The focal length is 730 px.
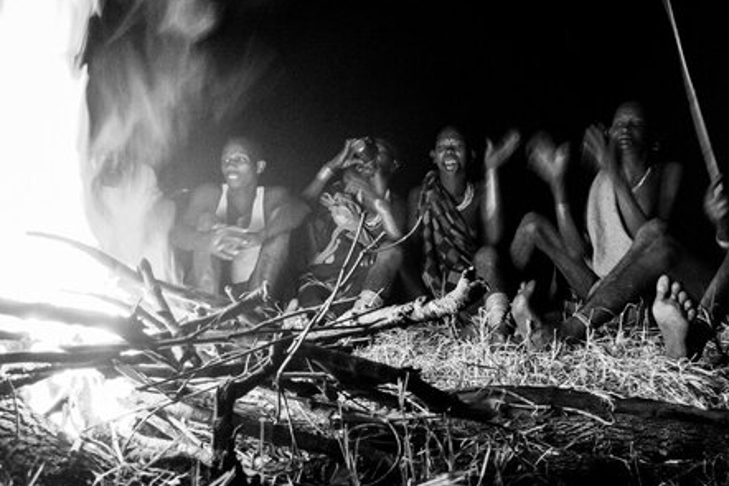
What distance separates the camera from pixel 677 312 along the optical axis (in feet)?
9.87

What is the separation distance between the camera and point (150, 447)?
1852 millimetres

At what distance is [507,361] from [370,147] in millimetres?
3673

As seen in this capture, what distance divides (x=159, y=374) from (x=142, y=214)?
2.32m

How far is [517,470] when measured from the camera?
1.85 metres

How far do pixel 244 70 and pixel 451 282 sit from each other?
4998mm

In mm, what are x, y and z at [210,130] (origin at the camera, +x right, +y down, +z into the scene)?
(-1926, -1411, 9349)

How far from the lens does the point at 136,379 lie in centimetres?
199

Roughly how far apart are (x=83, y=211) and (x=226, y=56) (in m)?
6.41

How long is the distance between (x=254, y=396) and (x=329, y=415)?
0.89 ft

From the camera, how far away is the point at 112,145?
696 centimetres

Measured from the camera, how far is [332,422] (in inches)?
81.5

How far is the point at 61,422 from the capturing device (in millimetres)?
2251

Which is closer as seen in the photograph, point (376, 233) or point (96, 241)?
point (96, 241)

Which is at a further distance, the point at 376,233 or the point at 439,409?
the point at 376,233

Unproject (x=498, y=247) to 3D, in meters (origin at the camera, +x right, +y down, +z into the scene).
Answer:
(1.05, 0.04, 5.67)

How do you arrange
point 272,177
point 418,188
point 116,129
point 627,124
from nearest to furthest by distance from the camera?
1. point 627,124
2. point 418,188
3. point 116,129
4. point 272,177

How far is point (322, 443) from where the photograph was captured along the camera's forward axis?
6.23 ft

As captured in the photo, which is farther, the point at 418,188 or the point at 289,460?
the point at 418,188

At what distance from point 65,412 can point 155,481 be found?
1.77 ft

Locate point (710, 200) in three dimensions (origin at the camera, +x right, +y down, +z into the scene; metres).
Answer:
(2.18, -0.27, 4.48)

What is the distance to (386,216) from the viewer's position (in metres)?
6.03

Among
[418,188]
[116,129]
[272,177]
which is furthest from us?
[272,177]
